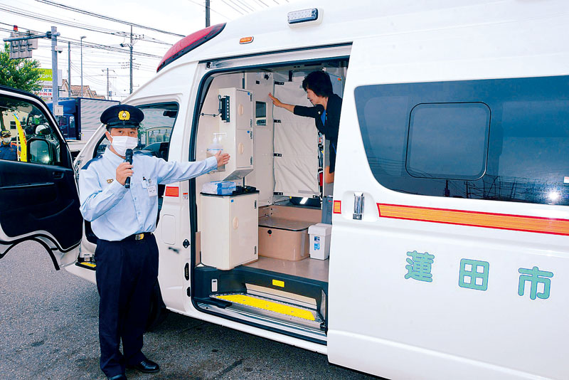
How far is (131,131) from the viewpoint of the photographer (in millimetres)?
3104

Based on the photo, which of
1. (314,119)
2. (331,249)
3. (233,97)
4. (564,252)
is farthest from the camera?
(314,119)

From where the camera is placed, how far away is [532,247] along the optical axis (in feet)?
6.97

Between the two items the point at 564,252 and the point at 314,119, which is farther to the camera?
the point at 314,119

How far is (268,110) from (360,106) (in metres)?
2.19

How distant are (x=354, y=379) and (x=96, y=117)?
70.4 ft

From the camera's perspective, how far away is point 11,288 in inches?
201

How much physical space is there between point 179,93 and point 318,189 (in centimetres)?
186

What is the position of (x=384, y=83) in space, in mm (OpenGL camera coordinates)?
(575, 611, -2529)

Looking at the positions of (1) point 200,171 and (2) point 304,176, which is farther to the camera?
(2) point 304,176

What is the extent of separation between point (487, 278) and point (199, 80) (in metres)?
2.49

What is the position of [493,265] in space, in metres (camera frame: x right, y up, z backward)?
(1.05, -0.38, -2.20)

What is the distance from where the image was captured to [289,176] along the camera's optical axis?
15.8 ft

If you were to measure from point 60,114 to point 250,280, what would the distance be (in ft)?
51.6

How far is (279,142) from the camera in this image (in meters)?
4.85

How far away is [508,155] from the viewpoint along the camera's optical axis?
2.24 m

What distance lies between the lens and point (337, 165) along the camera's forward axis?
2.65 m

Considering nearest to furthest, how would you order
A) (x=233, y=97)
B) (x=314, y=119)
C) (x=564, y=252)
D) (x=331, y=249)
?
(x=564, y=252) < (x=331, y=249) < (x=233, y=97) < (x=314, y=119)

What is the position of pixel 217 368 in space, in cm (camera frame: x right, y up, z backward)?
(-51, -136, -335)

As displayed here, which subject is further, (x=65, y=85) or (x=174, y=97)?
(x=65, y=85)

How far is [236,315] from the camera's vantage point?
3340 millimetres

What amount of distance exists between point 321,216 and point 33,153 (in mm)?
2754

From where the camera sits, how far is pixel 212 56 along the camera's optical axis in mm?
3367
